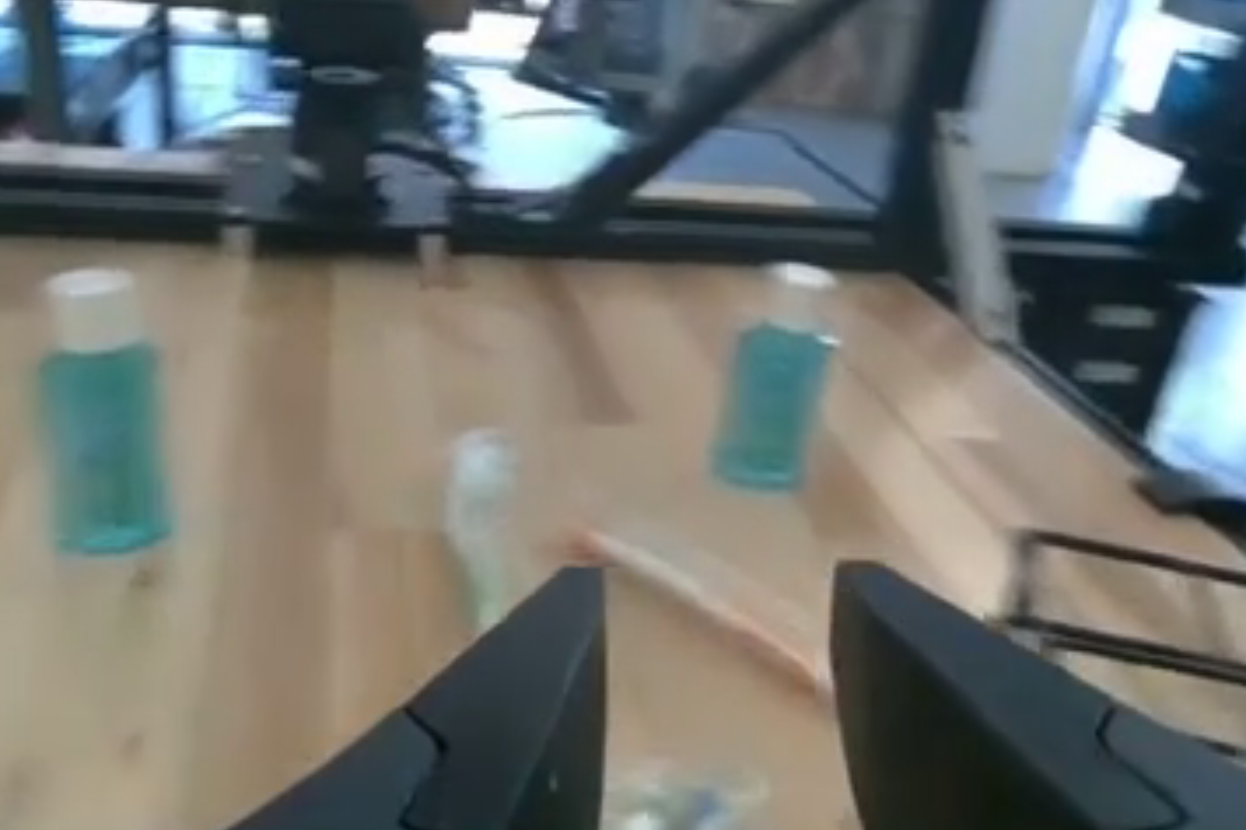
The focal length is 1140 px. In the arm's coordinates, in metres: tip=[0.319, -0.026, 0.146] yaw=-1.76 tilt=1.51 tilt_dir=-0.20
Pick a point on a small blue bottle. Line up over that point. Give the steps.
Small blue bottle: at (103, 365)
Where the gripper would land: below the picture
Offset right in the picture ≈ -0.162 m
Offset up in the picture ≈ 0.226 m
Picture right, in the arm's axes = (cos(yaw), sin(yaw)) = (cos(-1.76), sin(-1.76)) = (-0.188, -0.982)
Picture up, in the arm's axes = (-sin(yaw), cos(yaw)) = (0.982, -0.188)
Move = offset right × picture right + offset up × picture up = -0.162 × (-0.188, -0.982) + 0.226 × (0.982, -0.188) = (0.252, 0.117) m
Target = tip + move = (0.319, -0.026) + (0.252, 0.117) = (0.571, 0.091) m
Length of the move = √(0.252² + 0.117²) = 0.278 m
Lined up before moving (within 0.02 m)? 0.278 ≥ 0.02, so no
